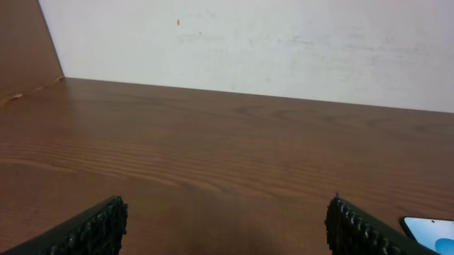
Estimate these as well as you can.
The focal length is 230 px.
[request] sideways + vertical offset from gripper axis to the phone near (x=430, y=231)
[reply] right 239 mm, down 157 mm
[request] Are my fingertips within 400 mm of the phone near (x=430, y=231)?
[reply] yep
